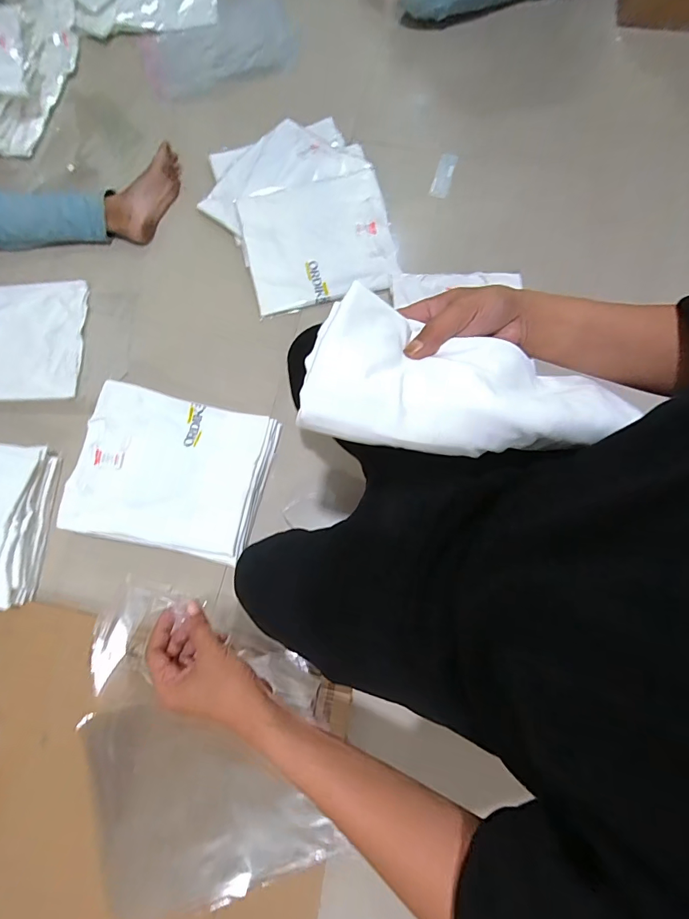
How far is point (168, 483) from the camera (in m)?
0.773
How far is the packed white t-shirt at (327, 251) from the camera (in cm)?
95.3
